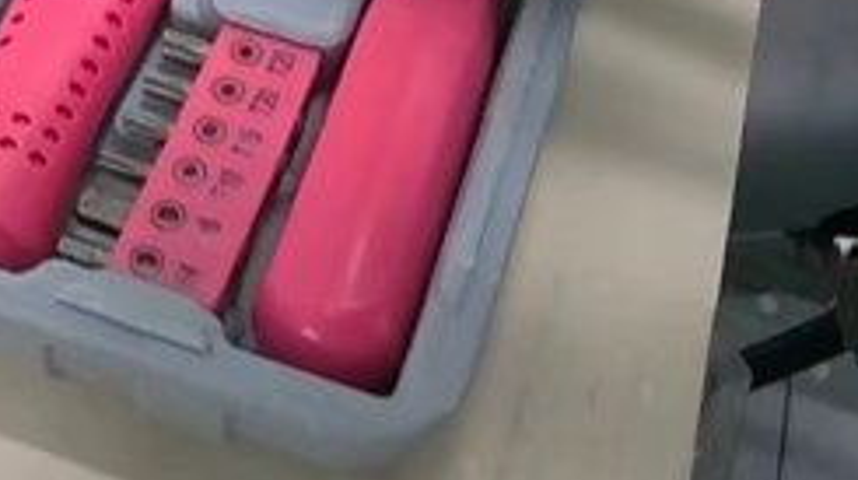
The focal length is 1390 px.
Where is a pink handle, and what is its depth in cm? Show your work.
Position in the image: (355, 257)
Endpoints: (333, 101), (472, 148)
Size in the image = √((472 - 333)² + (148 - 101)²) = 147 px
True size ≈ 2.1 cm
Depth = focal length · true size / size in the image = 1390 · 2.1 / 147 = 19.9 cm
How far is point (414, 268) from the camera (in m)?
0.187
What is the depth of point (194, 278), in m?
0.185
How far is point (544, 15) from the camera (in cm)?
21.1
